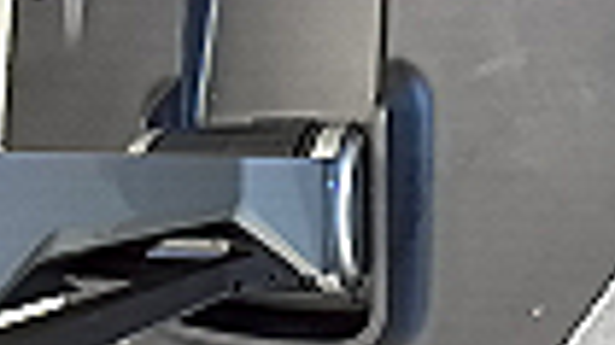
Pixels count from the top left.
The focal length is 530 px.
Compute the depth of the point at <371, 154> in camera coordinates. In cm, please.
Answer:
36.1 cm
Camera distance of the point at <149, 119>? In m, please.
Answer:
0.490 m
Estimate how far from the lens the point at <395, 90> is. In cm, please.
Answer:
38.9 cm
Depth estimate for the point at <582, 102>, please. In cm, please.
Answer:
35.6 cm
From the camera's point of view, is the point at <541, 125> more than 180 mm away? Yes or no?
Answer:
yes
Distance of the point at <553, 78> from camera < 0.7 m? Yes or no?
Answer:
yes
